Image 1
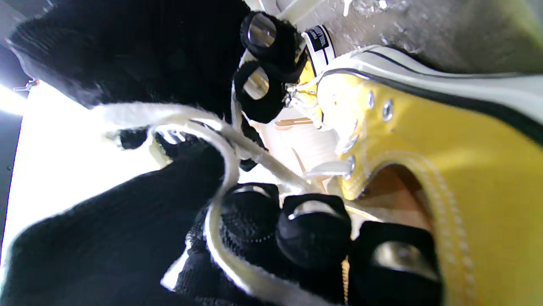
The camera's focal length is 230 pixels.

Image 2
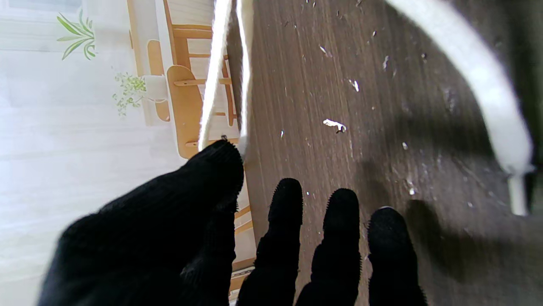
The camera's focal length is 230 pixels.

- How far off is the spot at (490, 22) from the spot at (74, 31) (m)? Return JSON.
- {"value_m": 0.490}
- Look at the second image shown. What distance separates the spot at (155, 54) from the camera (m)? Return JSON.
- {"value_m": 0.396}
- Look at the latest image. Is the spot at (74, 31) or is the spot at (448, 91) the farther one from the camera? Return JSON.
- {"value": "spot at (74, 31)"}
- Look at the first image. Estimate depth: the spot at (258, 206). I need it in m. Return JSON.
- {"value_m": 0.095}
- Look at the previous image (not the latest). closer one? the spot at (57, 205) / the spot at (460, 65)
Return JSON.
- {"value": "spot at (460, 65)"}
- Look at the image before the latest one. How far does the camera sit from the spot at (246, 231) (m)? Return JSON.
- {"value_m": 0.090}
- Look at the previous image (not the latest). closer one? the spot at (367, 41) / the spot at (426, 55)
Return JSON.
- {"value": "spot at (426, 55)"}
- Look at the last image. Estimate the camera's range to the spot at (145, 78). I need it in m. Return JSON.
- {"value_m": 0.391}
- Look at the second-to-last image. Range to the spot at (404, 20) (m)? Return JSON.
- {"value_m": 0.144}
